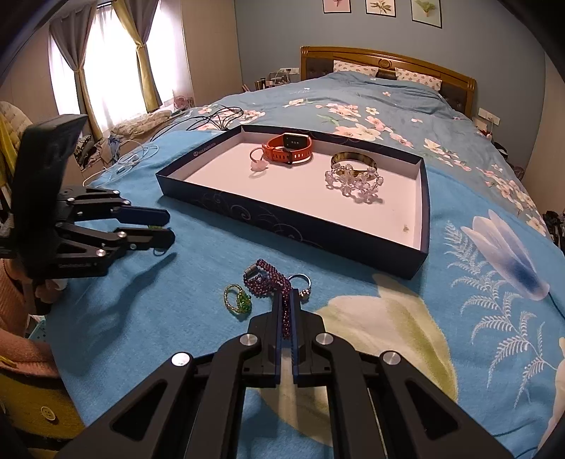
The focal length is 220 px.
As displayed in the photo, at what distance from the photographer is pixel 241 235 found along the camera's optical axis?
191 mm

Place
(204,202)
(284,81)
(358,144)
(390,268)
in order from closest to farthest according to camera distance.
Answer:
(390,268) < (204,202) < (358,144) < (284,81)

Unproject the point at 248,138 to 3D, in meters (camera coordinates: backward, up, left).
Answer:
(-0.341, 0.183, 0.061)

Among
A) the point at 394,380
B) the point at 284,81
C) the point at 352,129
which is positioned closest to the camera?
the point at 394,380

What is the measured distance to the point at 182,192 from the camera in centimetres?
22.2

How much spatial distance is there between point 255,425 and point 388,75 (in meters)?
2.273

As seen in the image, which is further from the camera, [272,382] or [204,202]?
[204,202]

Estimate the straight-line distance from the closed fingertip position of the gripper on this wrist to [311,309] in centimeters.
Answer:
2.2

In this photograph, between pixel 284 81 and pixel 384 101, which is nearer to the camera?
pixel 384 101

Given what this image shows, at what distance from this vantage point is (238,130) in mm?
333

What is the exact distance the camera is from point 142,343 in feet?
0.402

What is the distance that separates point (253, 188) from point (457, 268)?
0.752 feet

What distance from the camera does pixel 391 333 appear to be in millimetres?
121

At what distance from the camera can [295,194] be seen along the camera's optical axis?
228mm

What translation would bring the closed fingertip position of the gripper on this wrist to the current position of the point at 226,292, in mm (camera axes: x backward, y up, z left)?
(-22, 2, 43)

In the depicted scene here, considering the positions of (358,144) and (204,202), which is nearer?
(204,202)

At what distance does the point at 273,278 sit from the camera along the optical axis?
0.148 metres

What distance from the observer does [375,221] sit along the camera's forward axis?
0.193 metres

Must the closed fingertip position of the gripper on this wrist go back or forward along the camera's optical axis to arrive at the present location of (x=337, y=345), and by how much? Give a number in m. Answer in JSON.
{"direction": "back", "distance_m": 0.055}

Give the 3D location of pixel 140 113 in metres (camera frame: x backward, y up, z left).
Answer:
(-1.737, 1.508, 1.648)

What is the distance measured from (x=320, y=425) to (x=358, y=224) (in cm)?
16.6

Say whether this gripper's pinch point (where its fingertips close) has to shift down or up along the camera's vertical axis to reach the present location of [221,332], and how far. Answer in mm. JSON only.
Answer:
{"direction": "down", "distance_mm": 22}

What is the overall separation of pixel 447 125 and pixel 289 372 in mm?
1368

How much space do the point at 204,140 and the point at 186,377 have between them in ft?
1.313

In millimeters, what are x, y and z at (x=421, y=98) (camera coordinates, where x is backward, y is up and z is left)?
(-1106, 1100, -1038)

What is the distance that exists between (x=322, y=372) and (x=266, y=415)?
0.064 metres

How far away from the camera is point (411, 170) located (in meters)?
0.243
